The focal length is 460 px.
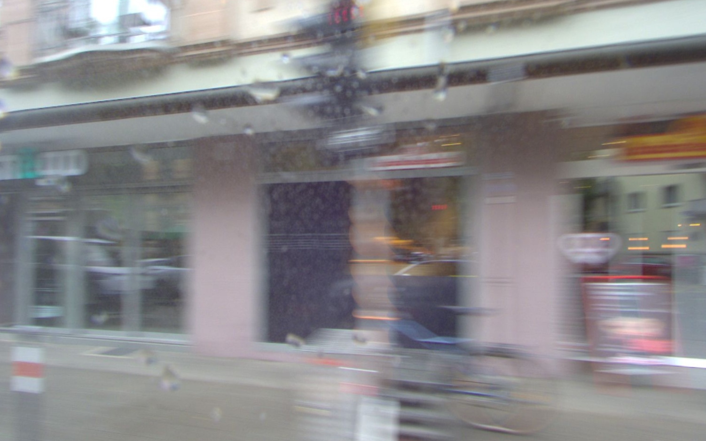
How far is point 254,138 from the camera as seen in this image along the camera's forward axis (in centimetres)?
633

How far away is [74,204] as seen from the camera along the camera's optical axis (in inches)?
295

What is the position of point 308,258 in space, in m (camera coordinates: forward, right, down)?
(6.00, -0.58, 0.48)

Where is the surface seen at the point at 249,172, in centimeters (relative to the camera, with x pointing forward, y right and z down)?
(629, -142, -62)

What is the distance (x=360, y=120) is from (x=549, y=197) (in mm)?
3054

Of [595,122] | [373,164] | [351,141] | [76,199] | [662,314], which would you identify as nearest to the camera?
[351,141]

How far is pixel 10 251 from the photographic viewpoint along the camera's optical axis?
8223 millimetres

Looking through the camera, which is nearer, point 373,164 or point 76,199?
point 373,164

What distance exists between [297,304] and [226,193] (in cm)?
180

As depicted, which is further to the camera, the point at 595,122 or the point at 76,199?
the point at 76,199

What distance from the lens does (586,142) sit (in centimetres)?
937

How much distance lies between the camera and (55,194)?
7.14m

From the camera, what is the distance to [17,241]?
8283 millimetres

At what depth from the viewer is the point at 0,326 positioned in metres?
7.59

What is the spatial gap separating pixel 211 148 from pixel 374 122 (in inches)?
155

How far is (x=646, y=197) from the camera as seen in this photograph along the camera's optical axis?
16836mm

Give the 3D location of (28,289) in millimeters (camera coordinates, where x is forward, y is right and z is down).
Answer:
(7142, -5231, 1064)

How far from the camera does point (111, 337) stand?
6.71 metres

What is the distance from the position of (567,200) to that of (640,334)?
1530mm

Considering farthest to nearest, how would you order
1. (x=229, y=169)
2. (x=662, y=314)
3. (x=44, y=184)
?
(x=44, y=184) → (x=229, y=169) → (x=662, y=314)

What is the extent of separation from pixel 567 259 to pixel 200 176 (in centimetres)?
483

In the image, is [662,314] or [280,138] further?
[280,138]

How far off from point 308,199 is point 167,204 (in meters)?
7.76
